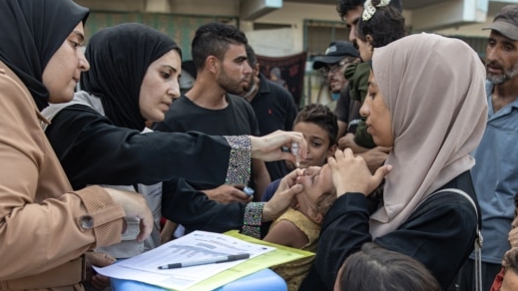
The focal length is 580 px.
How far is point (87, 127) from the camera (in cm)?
104.2
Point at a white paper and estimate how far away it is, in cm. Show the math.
Pixel: (180, 254)
Edges: (98, 272), (273, 248)
Span in the image = √((273 − 98)² + (272 − 248)²) = 177 px
True span ≈ 30.0 cm
Depth = focal length × true span / span in the image = 580 × 30.0 / 177 = 98.3 cm
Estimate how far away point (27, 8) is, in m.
0.949
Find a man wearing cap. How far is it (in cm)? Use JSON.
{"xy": [501, 159], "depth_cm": 167.4}
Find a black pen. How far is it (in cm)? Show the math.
Pixel: (206, 261)
Edges: (157, 268), (250, 255)
Span in the image = √((250 − 157)² + (268 − 255)²) = 94 px
True span ≈ 15.1 cm
Depth = focal length × true span / span in the image = 580 × 15.1 / 94 = 93.2 cm
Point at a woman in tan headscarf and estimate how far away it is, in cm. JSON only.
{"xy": [413, 168], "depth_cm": 109.1}
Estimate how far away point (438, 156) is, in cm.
107.6
